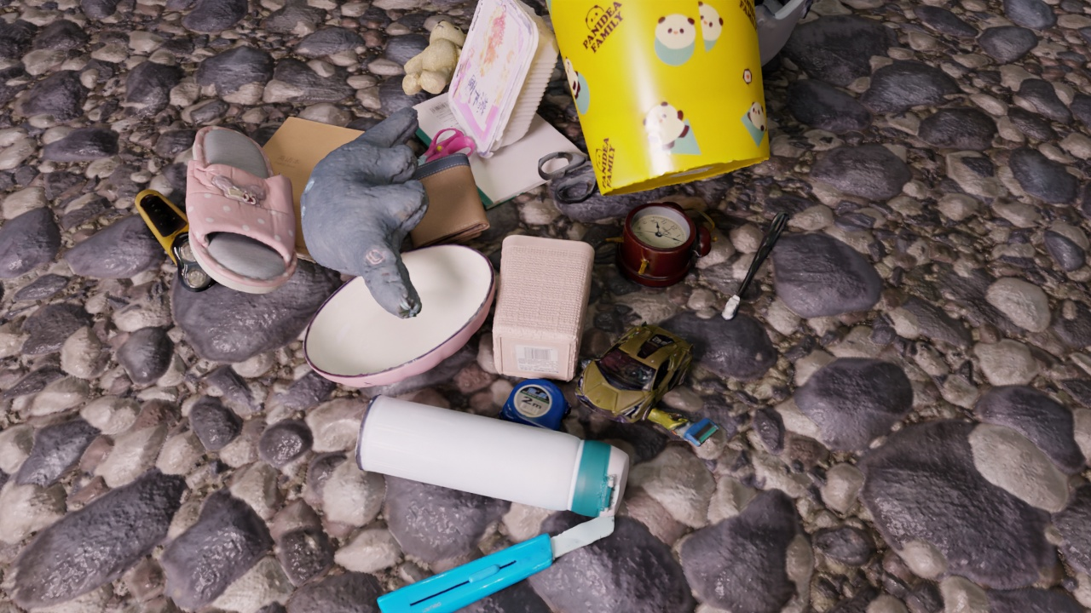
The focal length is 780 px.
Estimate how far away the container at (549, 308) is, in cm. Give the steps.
Edges: (548, 237), (530, 378)
Physical span across the view ≈ 13.6 cm
Apparent span = √((548 − 530)² + (378 − 237)²) = 142 px
Distance from the camera = focal length × physical span / apparent span = 780 × 13.6 / 142 = 74.7 cm
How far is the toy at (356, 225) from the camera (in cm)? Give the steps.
Edges: (401, 109), (401, 318)
Physical span across the view ≈ 21.6 cm
Apparent span = 318 − 109 = 209 px
Distance from the camera = focal length × physical span / apparent span = 780 × 21.6 / 209 = 80.6 cm
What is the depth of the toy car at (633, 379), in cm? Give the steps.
Edges: (671, 332), (597, 410)
Physical span across the view ≈ 9.9 cm
Apparent span = √((671 − 597)² + (410 − 332)²) = 108 px
Distance from the camera = focal length × physical span / apparent span = 780 × 9.9 / 108 = 71.5 cm
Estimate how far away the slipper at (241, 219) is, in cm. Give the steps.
Edges: (237, 131), (244, 292)
Physical span across the view ≈ 16.9 cm
Apparent span = √((244 − 237)² + (292 − 131)²) = 161 px
Distance from the camera = focal length × physical span / apparent span = 780 × 16.9 / 161 = 81.9 cm
